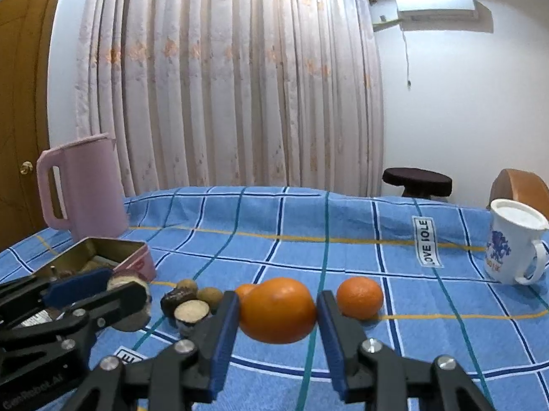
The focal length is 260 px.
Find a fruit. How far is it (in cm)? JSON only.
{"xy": [278, 313], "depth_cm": 10.9}
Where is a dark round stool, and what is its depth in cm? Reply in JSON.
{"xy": [419, 182], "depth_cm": 172.4}
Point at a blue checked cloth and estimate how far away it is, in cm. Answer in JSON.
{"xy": [266, 235], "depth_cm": 41.4}
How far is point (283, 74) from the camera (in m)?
1.34
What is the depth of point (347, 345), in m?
0.08
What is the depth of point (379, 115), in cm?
211.9
